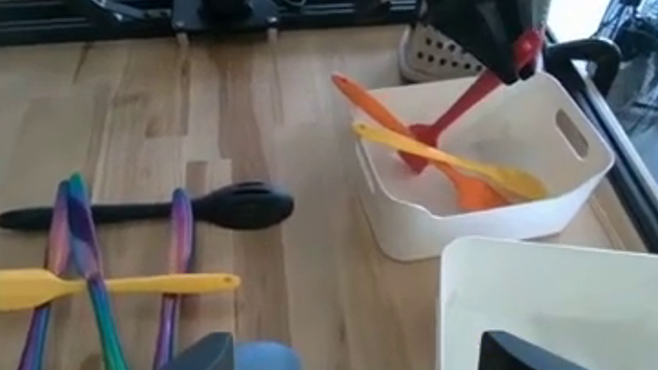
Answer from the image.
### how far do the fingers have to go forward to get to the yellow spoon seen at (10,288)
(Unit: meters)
Measured along the approach axis, the fingertips are short of the yellow spoon seen at (10,288) by 0.320 m.

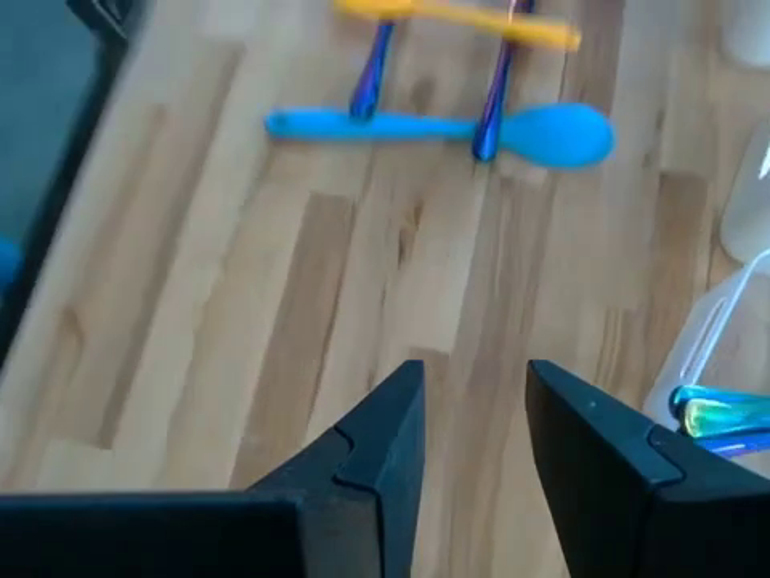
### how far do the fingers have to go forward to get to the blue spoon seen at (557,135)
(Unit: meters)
Measured along the approach axis, the fingertips are short of the blue spoon seen at (557,135) by 0.330 m.

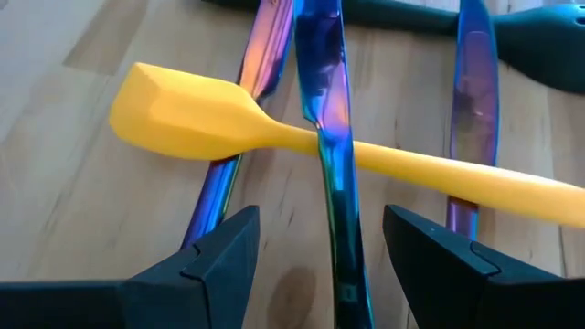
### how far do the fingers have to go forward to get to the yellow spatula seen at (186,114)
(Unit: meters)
Measured along the approach axis, the fingertips are short of the yellow spatula seen at (186,114) by 0.023 m.

